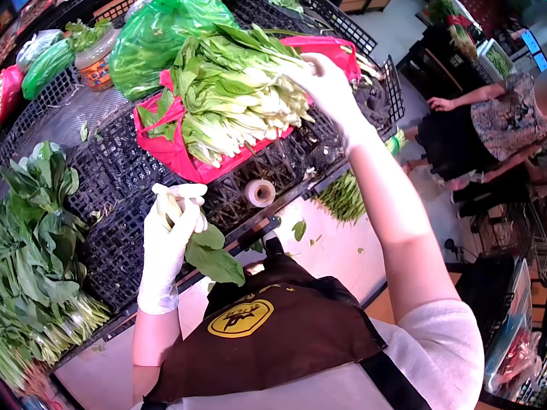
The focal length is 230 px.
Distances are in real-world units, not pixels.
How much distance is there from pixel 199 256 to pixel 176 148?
238 millimetres

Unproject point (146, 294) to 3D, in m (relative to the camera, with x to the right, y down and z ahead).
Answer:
(-0.162, 0.113, 0.235)

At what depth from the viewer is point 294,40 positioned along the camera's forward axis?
46.0cm

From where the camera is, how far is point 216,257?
30.9 cm

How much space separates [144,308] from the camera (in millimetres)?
234

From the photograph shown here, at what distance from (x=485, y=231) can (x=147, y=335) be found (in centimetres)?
291.4

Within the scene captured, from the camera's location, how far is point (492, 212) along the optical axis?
5.140ft

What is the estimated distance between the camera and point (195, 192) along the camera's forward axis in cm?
25.0

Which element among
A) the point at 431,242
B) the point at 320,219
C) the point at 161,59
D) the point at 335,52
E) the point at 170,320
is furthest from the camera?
the point at 320,219

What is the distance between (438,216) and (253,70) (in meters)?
2.048

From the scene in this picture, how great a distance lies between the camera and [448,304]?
0.168 m

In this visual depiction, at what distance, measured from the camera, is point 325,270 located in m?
1.315

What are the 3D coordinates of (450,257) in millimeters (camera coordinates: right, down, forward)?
(1504, 457, 1440)

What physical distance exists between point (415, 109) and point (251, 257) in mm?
2011

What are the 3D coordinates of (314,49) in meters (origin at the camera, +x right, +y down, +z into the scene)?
(0.108, -0.430, 0.504)

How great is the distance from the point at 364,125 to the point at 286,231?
110.3 cm

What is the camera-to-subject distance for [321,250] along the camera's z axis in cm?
134.1

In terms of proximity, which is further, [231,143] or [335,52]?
[335,52]

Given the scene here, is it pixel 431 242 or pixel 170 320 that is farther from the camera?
pixel 170 320

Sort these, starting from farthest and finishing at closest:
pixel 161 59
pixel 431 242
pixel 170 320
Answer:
pixel 161 59 → pixel 170 320 → pixel 431 242

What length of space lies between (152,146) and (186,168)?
0.091 meters

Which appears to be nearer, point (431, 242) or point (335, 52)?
point (431, 242)

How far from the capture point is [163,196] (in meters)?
0.196
